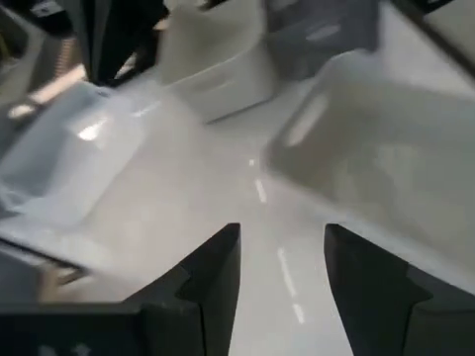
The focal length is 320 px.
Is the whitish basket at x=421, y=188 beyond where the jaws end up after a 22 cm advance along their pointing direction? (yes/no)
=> no
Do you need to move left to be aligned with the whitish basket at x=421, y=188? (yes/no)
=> no
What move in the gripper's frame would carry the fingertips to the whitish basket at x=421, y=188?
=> right by 13.6 cm; down by 4.7 cm; forward by 16.6 cm
